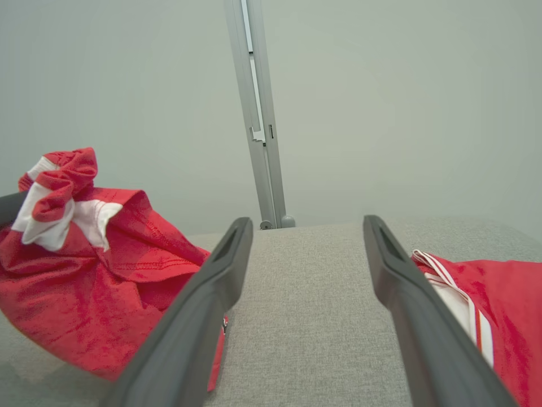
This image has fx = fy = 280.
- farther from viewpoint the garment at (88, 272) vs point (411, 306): garment at (88, 272)
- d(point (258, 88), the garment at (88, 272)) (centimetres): 58
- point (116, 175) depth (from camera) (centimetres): 80
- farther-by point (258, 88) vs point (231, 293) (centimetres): 60
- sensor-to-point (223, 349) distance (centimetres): 27
